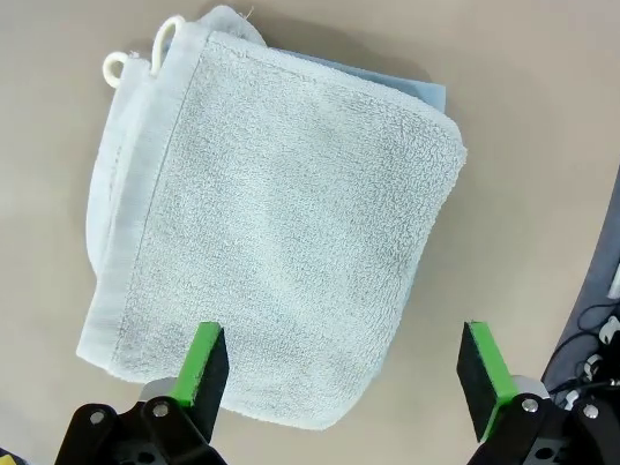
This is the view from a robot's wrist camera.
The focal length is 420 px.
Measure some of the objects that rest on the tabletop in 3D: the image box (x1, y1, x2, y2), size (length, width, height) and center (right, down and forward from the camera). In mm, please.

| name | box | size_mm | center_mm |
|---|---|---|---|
| light blue towel | [77, 7, 465, 429] | [222, 197, 48] | [-35, 2, 236] |

